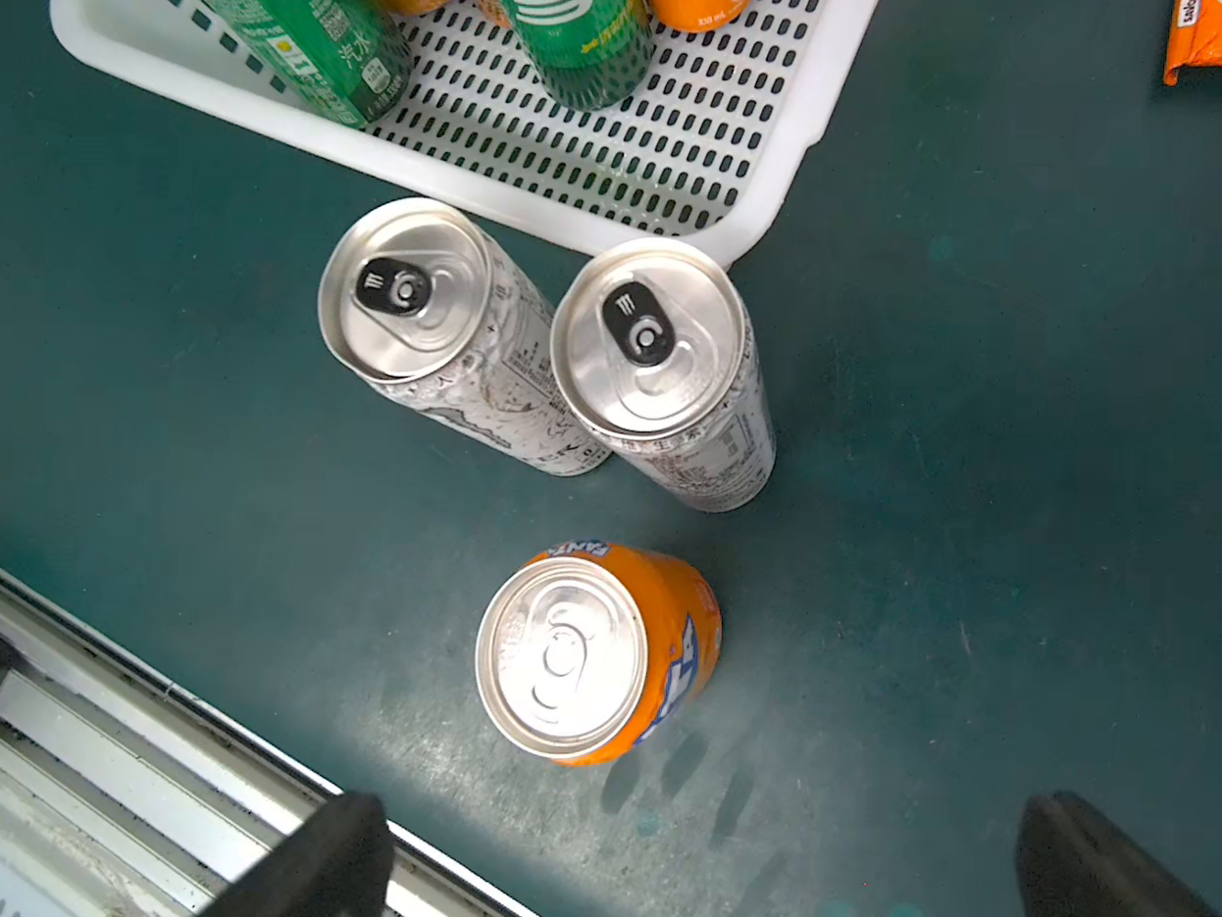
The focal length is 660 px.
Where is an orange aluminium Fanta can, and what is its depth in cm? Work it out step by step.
Pixel: (602, 626)
Edge pixels: (525, 566), (660, 723)
Size in pixels = √((660 - 525)² + (723 - 566)²) = 207 px
Actual size ≈ 6.2 cm
Depth = focal length × actual size / size in pixels = 660 × 6.2 / 207 = 19.8 cm
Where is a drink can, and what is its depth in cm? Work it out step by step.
Pixel: (432, 315)
Edge pixels: (420, 412), (529, 281)
Size in pixels = √((529 - 420)² + (412 - 281)²) = 170 px
Actual size ≈ 5.1 cm
Depth = focal length × actual size / size in pixels = 660 × 5.1 / 170 = 19.8 cm
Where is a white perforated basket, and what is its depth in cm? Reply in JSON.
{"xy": [674, 164], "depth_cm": 35.5}
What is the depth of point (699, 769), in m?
0.298
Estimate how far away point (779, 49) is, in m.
0.361
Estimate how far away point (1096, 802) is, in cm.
27.3
